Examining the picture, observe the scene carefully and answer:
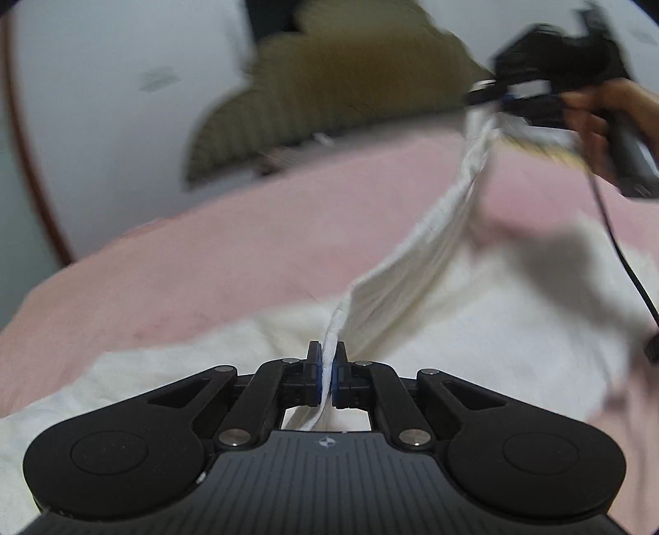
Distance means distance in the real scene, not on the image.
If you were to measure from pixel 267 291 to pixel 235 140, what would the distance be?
1.222 meters

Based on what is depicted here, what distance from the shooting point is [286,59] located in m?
1.165

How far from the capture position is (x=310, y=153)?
43.67 inches

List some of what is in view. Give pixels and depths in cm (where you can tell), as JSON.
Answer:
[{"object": "pink bedspread", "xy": [206, 255], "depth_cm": 37.6}, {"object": "white wall", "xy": [103, 82], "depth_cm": 89.4}, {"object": "olive ribbed headboard", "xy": [329, 82], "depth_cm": 128.5}, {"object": "white pants", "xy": [416, 255]}, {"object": "black cable", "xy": [622, 255]}]

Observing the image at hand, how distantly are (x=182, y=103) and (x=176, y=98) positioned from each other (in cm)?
4.1

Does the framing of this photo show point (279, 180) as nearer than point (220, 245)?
No

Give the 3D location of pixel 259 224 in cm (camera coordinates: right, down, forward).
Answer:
(-9.6, -7.5, 42.0)

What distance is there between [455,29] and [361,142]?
1.240 m

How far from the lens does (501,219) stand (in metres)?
0.303

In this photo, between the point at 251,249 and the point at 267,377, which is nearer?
the point at 267,377

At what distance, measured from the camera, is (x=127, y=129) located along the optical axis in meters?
1.054

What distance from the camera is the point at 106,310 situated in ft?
1.006

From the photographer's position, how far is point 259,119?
1.258m

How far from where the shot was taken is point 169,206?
1.292m

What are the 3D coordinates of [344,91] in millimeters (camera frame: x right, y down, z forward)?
(78, -919, 1331)

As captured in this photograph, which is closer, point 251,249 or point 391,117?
point 251,249

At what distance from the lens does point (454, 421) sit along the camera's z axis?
6.6 cm

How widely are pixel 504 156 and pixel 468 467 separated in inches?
24.68
